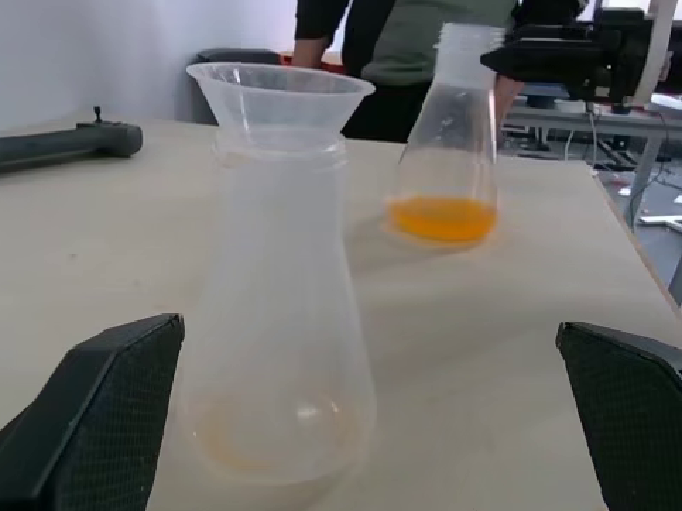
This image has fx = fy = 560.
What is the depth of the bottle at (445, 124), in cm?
41.3
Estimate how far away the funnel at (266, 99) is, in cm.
16.6
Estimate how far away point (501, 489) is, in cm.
22.0
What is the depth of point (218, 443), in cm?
23.1
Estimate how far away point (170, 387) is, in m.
0.097
